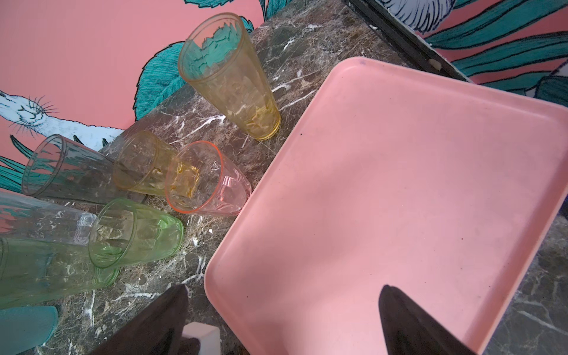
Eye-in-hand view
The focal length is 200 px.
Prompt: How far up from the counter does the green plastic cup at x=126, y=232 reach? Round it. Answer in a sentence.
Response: It's 9 centimetres tall.

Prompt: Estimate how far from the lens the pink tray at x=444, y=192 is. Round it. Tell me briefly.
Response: Somewhere near 22 centimetres.

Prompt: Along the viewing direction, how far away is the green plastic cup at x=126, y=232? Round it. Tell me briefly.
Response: Approximately 30 centimetres.

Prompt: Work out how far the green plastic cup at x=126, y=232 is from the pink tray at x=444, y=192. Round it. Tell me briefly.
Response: About 43 centimetres, straight-line.

